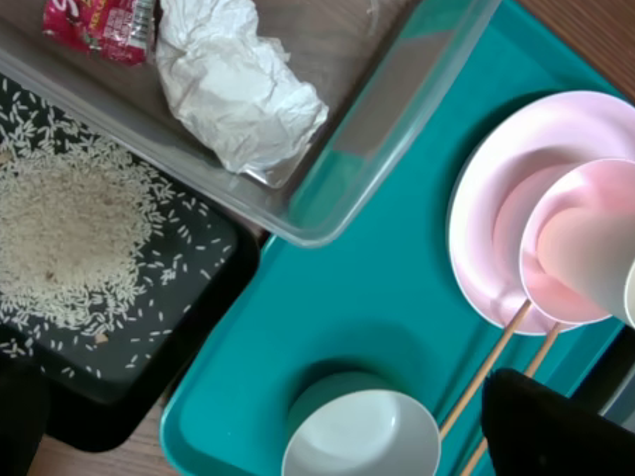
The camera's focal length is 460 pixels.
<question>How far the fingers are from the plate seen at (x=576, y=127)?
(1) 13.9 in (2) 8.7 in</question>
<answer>(1) 13.9 in</answer>
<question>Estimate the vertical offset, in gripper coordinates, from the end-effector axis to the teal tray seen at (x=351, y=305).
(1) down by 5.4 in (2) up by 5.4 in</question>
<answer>(1) down by 5.4 in</answer>
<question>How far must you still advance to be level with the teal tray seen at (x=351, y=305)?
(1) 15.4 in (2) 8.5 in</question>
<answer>(2) 8.5 in</answer>
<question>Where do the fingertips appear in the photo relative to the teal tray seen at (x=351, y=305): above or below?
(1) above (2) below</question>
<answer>(2) below</answer>
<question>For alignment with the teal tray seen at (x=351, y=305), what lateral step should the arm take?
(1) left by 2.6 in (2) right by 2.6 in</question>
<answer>(2) right by 2.6 in</answer>
